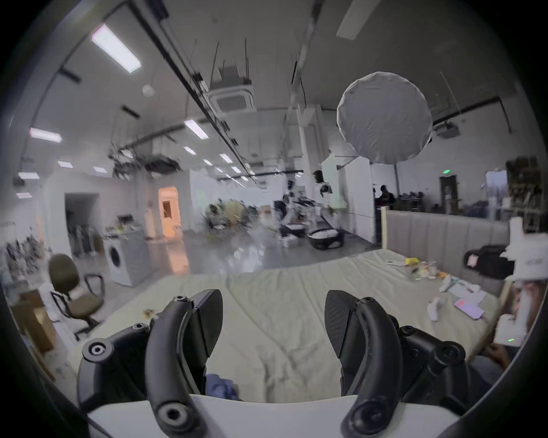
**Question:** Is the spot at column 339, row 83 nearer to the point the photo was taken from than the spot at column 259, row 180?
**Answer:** Yes.

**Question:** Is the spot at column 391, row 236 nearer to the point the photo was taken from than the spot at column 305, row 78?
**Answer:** Yes.

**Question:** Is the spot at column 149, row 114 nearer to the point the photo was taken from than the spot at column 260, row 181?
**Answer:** Yes.

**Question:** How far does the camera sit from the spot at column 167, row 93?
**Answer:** 3.64 m.

